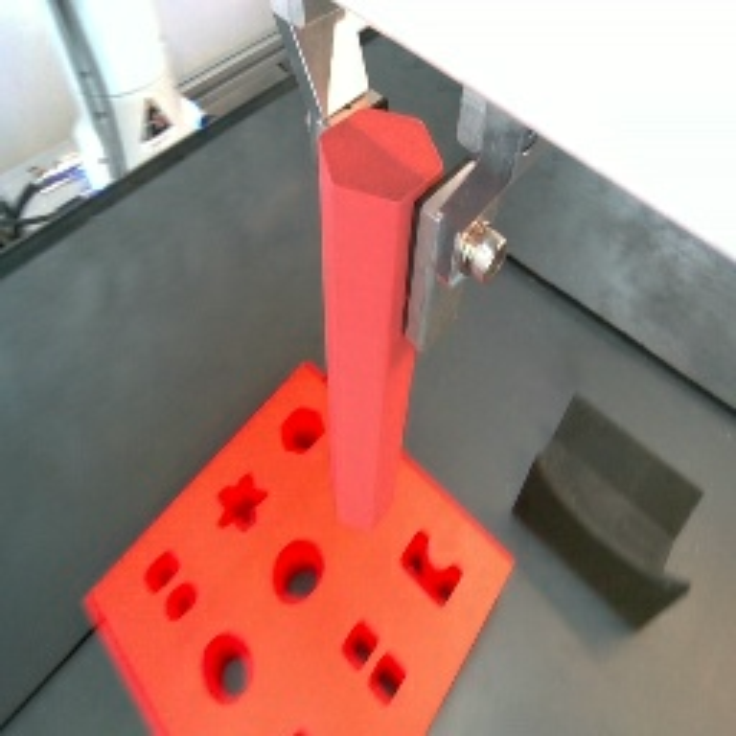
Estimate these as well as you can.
Of point column 671, row 639 and point column 694, row 320, the lower depth value goes to point column 671, row 639.
Looking through the camera, point column 573, row 570 is about 39.0 cm away.
The depth of point column 194, row 369 is 40.9 cm.
The distance separating point column 573, row 570 and point column 311, row 375 is roughly 26.8 cm.
In this photo, of point column 311, row 375 and point column 116, row 291, the more distant one is point column 311, row 375.
The scene depth at point column 671, row 240 is 48.6 cm.
Measured in 3D, the distance from point column 194, row 369 to point column 671, row 639 is 43.9 cm.
